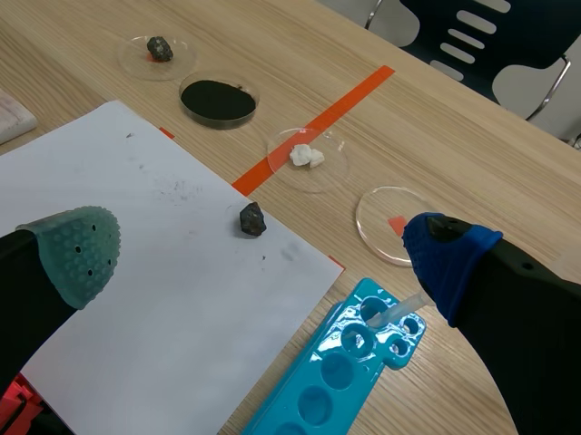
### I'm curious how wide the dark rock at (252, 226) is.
My estimate is 20 millimeters.

